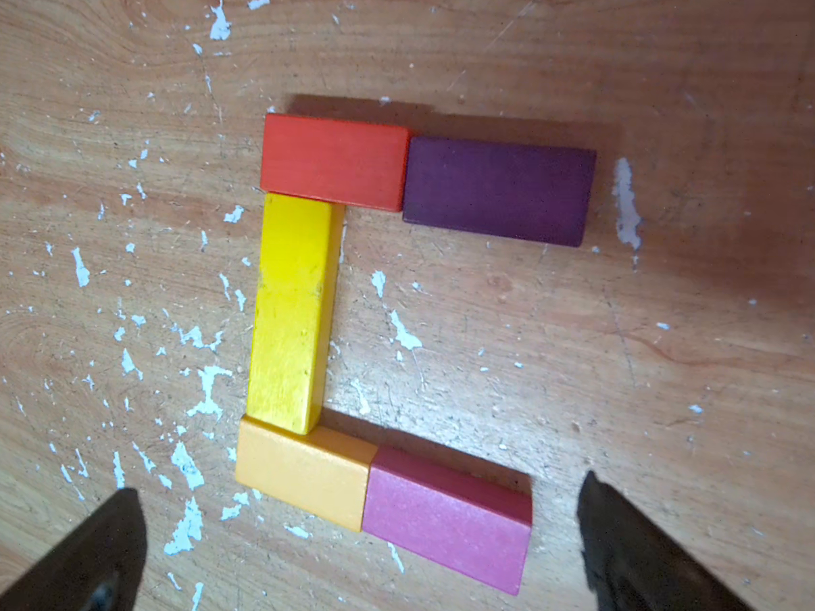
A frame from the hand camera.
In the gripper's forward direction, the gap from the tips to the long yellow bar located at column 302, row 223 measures 10.1 centimeters.
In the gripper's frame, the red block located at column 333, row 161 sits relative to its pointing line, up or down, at 4.0 centimeters up.
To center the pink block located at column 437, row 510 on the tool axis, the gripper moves 2.7 centimeters right and 6.9 centimeters down.
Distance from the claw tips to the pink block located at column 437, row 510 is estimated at 8.9 centimeters.
